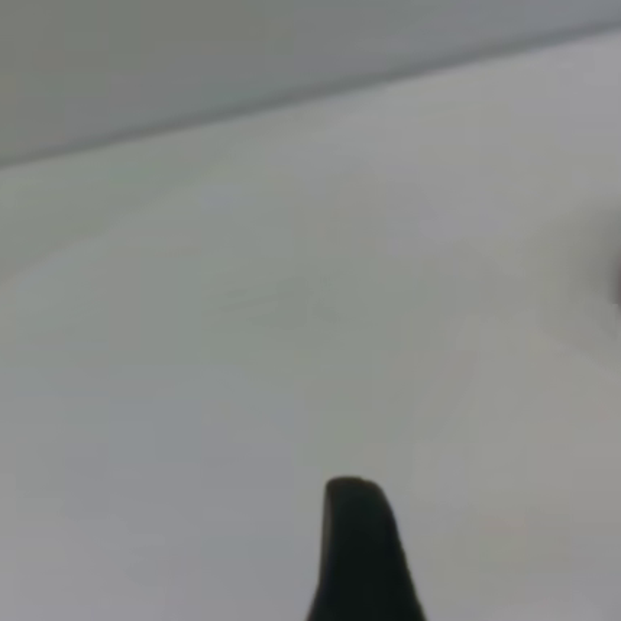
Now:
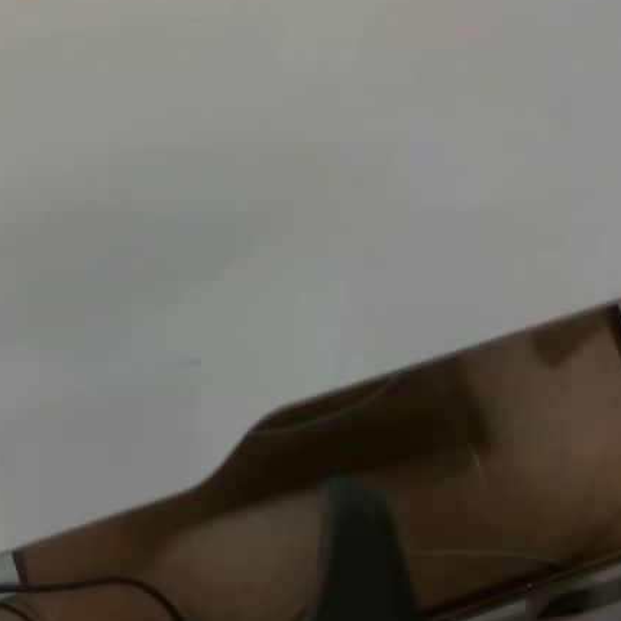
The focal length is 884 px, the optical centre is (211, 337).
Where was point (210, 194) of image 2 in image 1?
[502, 575]
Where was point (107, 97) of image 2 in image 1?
[425, 487]
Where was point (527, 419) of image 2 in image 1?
out of view
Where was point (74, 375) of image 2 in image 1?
out of view
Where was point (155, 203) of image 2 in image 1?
[457, 576]
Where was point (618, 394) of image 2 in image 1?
out of view
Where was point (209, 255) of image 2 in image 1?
out of view
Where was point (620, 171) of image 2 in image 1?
out of view
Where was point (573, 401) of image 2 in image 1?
out of view
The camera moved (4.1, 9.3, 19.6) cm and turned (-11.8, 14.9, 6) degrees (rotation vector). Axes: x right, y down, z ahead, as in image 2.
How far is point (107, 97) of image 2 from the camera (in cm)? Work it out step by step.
Same point in image 1: (425, 487)
Lens distortion: small
Corrected for the turn = (425, 487) rotated by (11.8, -14.9, -6) degrees = (194, 291)
Disparity in y = 291 − 97 = 194 px
Pixels from centre = 291 − 337 = -46 px
Depth = (focal length × move down − pixels from centre × move ahead) / disparity = (884 × 9.3 − (-46) × 19.6) / 194 = (8221.2 − (-901.6)) / 194 = 9122.8 / 194 = 47.0 cm
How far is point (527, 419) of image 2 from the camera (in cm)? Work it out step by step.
Same point in image 1: out of view, so can't triangulate
Depth by eye ≈ 129.7 cm
